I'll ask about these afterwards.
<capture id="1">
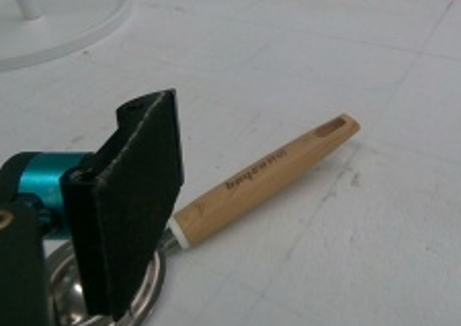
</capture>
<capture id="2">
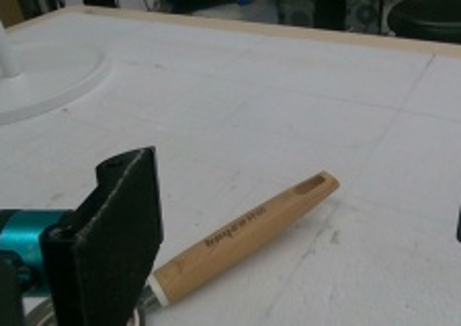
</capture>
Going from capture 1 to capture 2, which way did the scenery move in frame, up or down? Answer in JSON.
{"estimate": "down"}
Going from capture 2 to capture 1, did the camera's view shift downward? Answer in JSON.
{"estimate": "yes"}
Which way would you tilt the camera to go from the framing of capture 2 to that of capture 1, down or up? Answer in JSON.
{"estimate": "down"}
